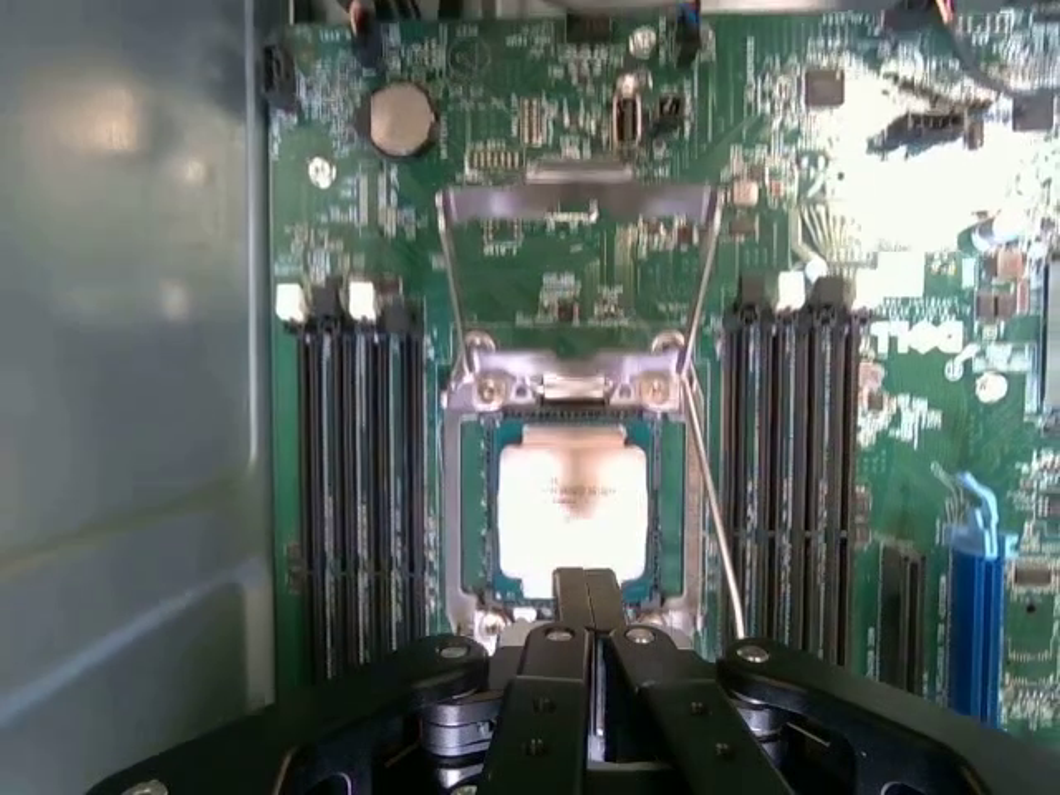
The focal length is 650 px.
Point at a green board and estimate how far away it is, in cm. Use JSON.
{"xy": [499, 67], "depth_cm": 18.8}
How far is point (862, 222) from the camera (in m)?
0.185
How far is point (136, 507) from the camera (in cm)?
13.9
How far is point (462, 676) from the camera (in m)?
0.098
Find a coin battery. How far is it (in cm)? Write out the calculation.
Pixel: (399, 116)
Edge pixels: (402, 83), (402, 158)
Size in the image = 158 - 83 = 75 px
Actual size ~ 2.1 cm
Depth = focal length * actual size / size in the image = 650 * 2.1 / 75 = 18.2 cm
